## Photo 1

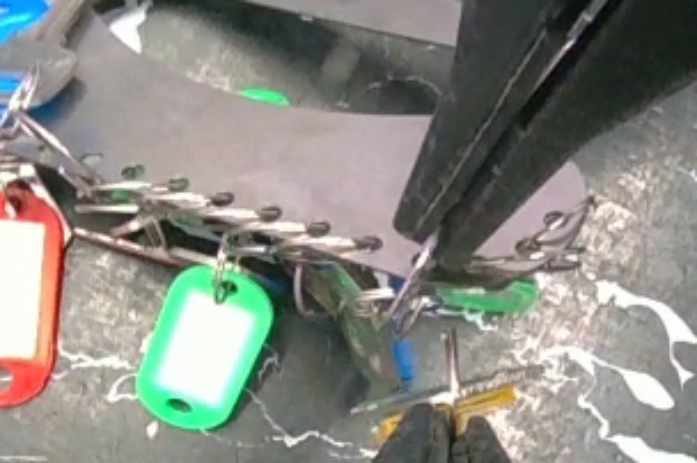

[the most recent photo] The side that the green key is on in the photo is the left.
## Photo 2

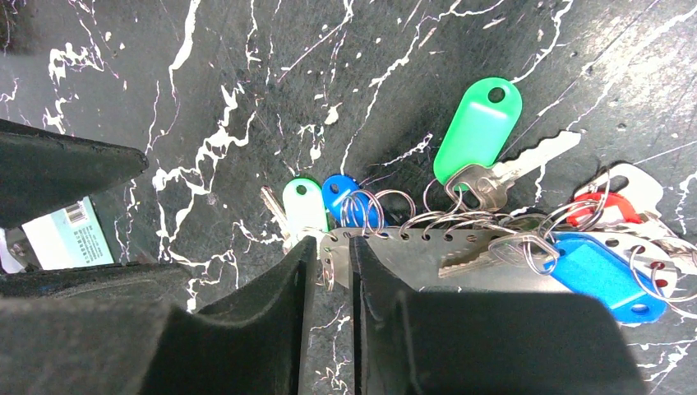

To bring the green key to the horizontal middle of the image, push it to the left.
